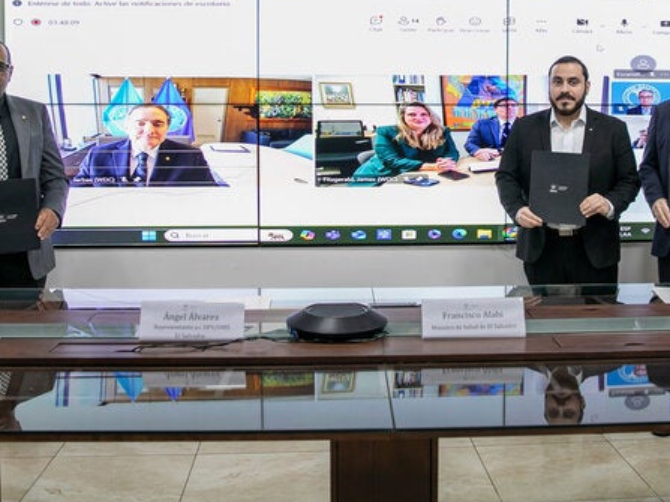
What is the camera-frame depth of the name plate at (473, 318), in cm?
173.3
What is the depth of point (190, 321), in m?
1.699
